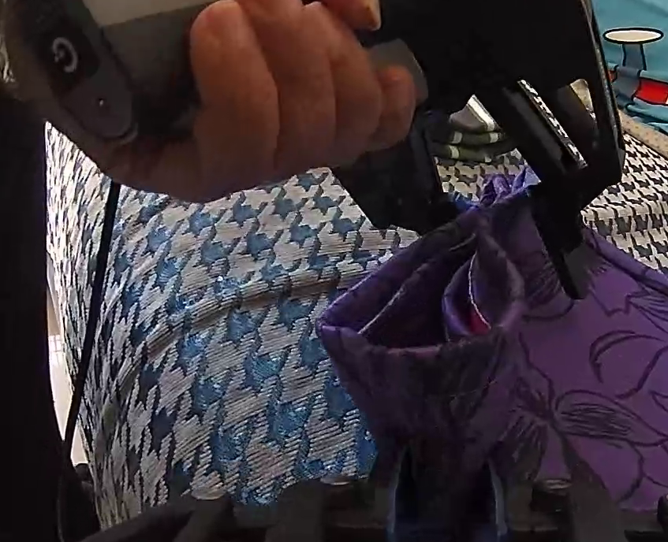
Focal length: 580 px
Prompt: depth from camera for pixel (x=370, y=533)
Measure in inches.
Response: 3.3 inches

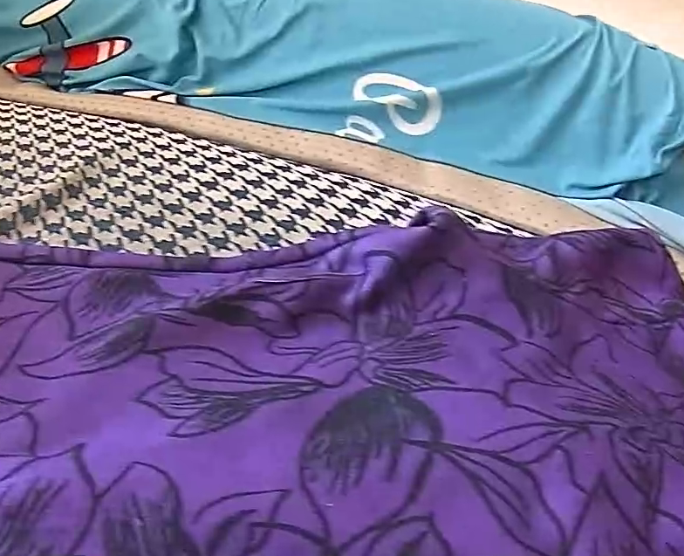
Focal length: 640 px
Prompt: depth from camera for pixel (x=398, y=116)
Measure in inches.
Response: 21.1 inches

